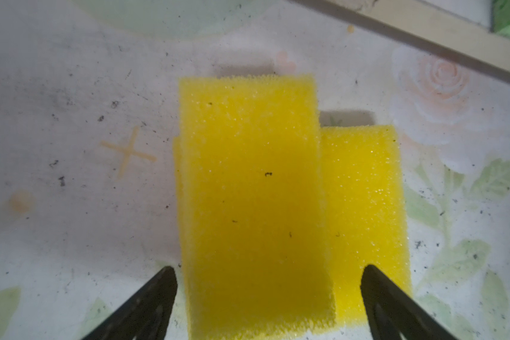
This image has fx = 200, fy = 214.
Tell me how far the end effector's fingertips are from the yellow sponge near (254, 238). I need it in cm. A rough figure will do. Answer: 2
